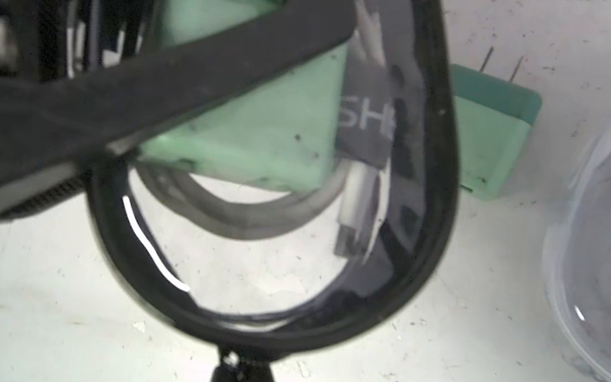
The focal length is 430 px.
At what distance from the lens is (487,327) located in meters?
0.211

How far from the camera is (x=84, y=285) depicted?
0.271 m

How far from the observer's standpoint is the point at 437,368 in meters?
0.213

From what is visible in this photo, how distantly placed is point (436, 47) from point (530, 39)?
6.07 inches

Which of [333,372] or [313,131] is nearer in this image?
[313,131]

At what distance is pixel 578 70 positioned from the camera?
0.703ft

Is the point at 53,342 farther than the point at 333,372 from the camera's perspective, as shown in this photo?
Yes

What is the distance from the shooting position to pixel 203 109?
0.068 meters

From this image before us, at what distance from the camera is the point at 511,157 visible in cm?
19.3

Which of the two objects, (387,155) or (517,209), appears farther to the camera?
(517,209)

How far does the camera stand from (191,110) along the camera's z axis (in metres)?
0.065

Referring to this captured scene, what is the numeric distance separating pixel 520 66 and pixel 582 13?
0.035 m

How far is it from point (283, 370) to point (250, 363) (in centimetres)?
14.6

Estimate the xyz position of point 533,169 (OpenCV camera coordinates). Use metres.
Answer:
(0.102, -0.011, 0.214)

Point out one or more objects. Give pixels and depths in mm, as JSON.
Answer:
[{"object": "packed charger", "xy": [262, 128], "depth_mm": 85}]

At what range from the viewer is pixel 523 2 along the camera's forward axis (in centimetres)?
22.4

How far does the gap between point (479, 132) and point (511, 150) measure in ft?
0.045

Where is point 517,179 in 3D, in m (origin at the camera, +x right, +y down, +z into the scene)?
(0.095, -0.006, 0.215)
